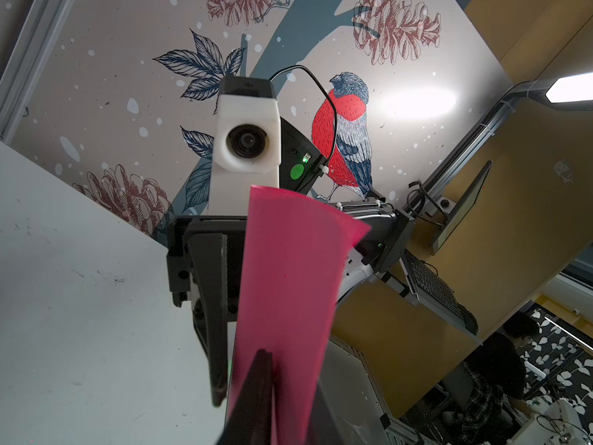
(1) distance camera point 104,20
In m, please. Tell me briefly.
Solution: It's 0.559 meters away.
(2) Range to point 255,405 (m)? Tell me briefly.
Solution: It's 0.068 meters away.
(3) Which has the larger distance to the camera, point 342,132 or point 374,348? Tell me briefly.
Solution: That's point 374,348.
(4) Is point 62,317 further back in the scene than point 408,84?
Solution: No
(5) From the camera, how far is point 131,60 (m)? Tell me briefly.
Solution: Somewhere near 0.591 meters.
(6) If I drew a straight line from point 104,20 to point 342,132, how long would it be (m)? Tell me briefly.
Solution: Straight line: 0.639 meters.
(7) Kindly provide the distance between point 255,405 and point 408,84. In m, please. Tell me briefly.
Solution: I'd say 0.810 meters.
